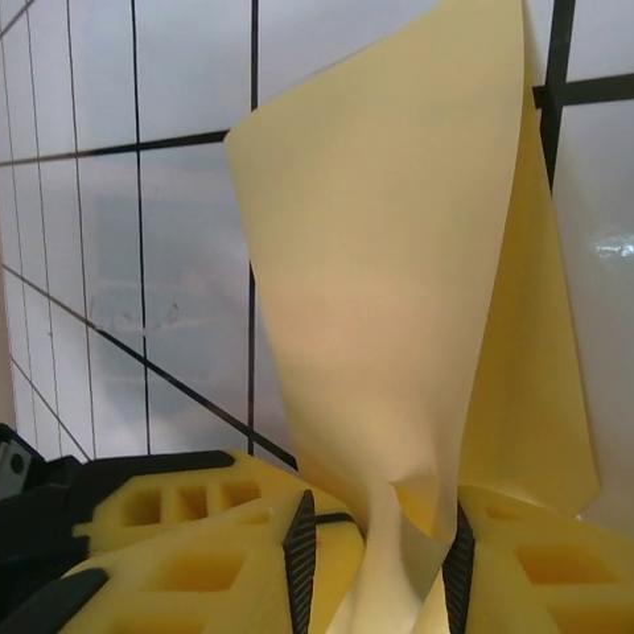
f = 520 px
How far in front of the tool tip does the yellow paper at pixel (374, 172) sit along the gripper's axis, ignoring sideways offset? A rough figure will do. 56 millimetres
Say the move that gets the fingers lined up with the yellow paper at pixel (374, 172). A rough figure will do. Left 0 millimetres, then up 49 millimetres
